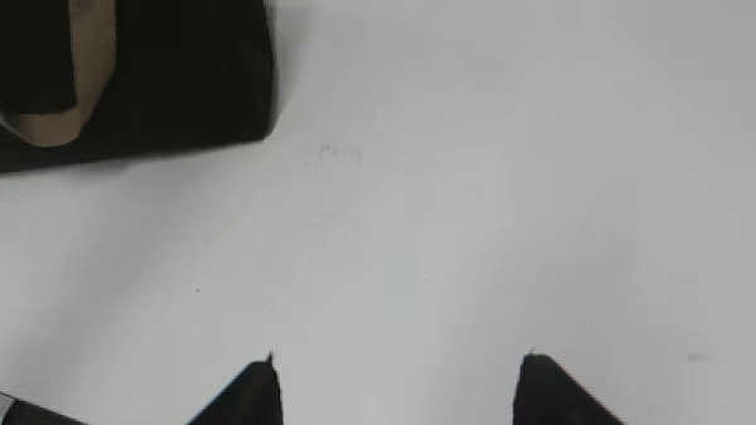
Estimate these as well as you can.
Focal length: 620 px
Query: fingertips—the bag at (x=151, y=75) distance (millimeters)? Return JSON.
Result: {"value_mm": 382}
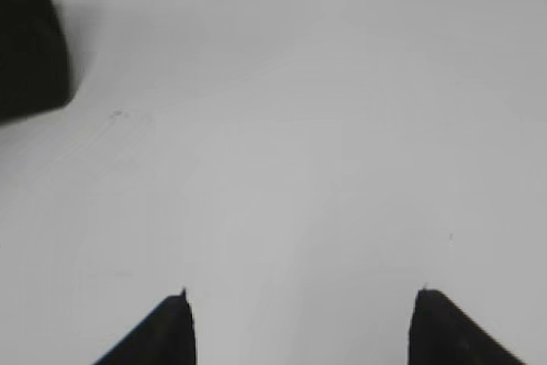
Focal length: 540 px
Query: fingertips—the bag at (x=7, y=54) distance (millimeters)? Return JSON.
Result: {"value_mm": 408}
